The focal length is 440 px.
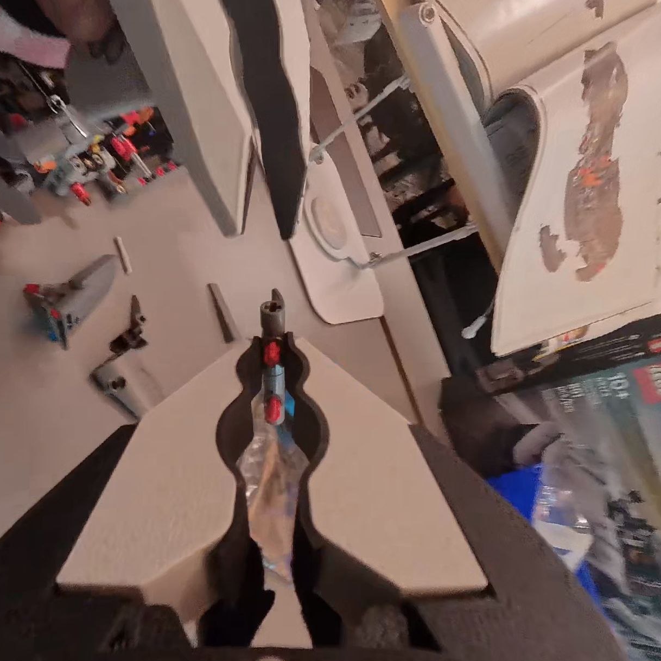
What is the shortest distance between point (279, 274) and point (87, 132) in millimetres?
209

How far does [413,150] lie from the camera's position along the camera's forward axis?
2089mm

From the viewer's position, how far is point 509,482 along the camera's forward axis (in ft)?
1.752

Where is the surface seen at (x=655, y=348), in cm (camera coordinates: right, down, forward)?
(33.4, 2.4, 50.8)

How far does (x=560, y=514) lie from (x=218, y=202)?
1.614 feet

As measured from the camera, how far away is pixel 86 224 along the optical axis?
0.256 metres

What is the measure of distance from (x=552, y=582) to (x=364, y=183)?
0.658 meters

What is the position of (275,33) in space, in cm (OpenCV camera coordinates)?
(-1.8, -9.0, 14.5)

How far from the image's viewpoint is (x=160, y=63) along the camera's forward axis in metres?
0.108

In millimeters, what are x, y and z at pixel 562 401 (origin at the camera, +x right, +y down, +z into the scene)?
(265, 88, 545)

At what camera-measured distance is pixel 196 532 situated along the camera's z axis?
0.065 metres

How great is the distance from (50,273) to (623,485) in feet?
1.984

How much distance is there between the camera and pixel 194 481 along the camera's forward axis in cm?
7.5

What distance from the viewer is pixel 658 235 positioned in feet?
1.589

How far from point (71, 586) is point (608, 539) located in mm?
640

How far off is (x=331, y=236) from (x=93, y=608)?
46.9cm

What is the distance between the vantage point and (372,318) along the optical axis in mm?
541

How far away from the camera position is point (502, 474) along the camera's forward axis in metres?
0.587
